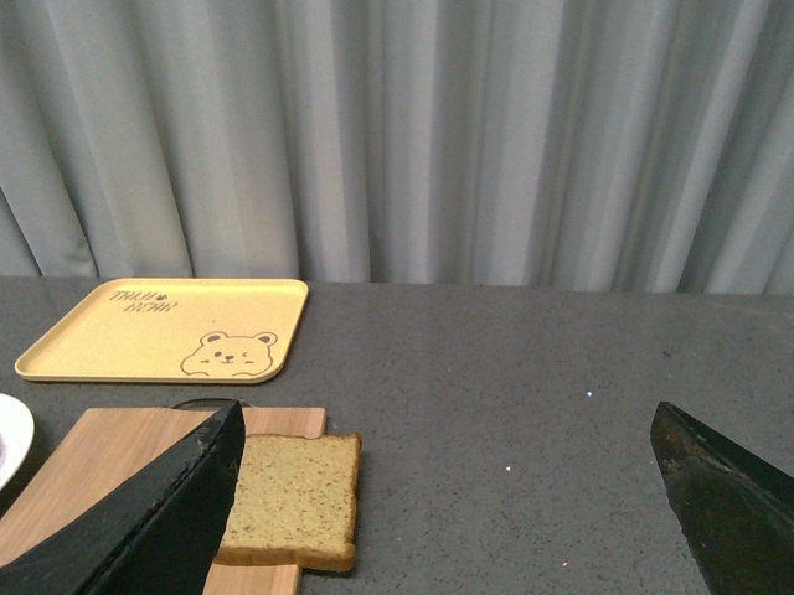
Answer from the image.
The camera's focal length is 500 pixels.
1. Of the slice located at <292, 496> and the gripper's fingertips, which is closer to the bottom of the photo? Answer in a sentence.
The slice located at <292, 496> is closer to the bottom edge than the gripper's fingertips.
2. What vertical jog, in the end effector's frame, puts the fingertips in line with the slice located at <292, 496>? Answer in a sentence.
The TCP, moving up or down in the gripper frame to center on the slice located at <292, 496>, needs to go 10.1 in down.
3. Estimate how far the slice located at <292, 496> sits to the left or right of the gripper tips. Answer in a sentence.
I need to move sideways to line up with the slice located at <292, 496>, and the move is 3.6 in to the left.
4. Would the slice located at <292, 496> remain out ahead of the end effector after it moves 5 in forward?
Yes.
